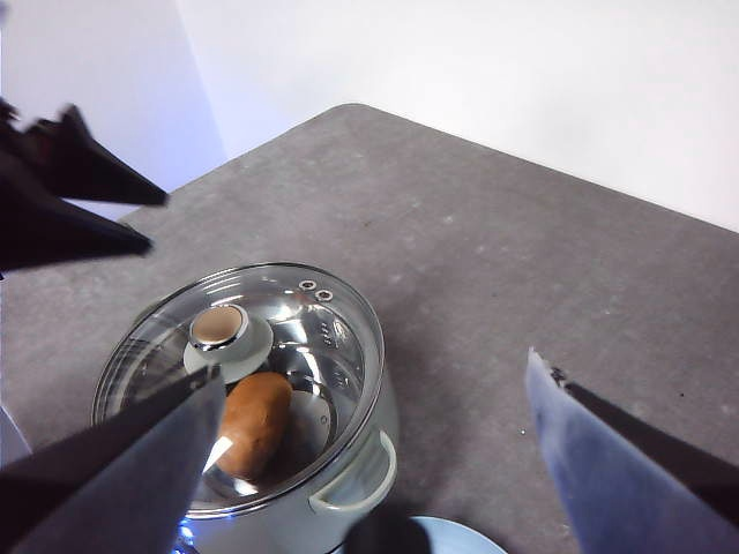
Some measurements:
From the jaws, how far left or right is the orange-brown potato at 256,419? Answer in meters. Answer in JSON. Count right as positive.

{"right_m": -0.101}

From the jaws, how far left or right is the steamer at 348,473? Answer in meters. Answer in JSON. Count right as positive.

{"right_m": -0.022}

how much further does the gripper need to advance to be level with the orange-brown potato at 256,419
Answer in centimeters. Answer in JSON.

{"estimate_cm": 24.7}

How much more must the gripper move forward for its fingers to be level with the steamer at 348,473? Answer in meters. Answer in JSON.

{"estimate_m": 0.186}

